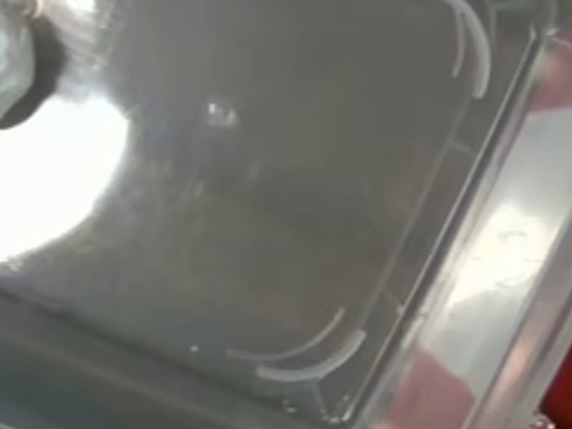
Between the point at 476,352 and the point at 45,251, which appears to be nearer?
the point at 476,352

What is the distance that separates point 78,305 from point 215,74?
0.088m

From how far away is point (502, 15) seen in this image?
26.2 cm

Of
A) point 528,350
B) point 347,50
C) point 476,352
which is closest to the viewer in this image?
point 528,350

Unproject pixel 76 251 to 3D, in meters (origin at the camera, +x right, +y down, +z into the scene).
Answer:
(-0.066, 0.012, 0.267)

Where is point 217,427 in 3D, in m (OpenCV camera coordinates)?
(-0.021, 0.070, 0.259)

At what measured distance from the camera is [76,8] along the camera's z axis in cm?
26.5

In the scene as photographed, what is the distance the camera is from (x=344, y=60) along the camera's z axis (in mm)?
265

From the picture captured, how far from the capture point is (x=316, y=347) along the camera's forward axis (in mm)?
266

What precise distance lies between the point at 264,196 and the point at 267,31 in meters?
0.055

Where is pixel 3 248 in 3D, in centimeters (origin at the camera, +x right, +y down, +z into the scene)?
(-8.9, 1.1, 26.7)

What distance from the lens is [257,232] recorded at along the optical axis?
26.6cm

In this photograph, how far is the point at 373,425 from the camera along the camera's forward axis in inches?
10.14

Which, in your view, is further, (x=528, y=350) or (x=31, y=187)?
(x=31, y=187)

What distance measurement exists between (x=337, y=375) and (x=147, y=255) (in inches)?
2.98

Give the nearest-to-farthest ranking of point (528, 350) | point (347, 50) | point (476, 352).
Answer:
point (528, 350) → point (476, 352) → point (347, 50)

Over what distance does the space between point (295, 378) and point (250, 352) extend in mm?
18

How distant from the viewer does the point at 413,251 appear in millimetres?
266

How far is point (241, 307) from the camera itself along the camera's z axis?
26.6 centimetres

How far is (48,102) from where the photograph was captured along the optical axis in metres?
0.266

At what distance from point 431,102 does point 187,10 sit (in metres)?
0.087

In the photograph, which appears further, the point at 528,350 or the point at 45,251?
the point at 45,251
